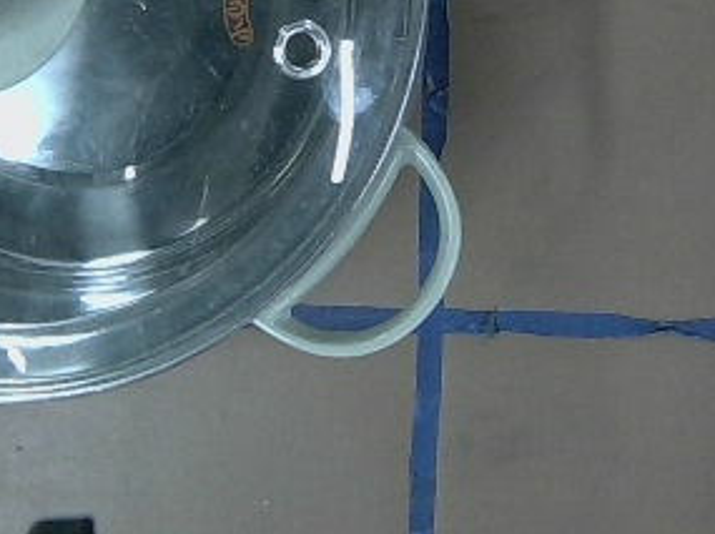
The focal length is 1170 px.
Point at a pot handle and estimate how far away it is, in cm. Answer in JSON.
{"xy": [279, 322], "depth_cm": 34.2}
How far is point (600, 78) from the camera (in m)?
0.454
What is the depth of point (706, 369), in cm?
45.5
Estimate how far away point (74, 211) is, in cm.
40.5
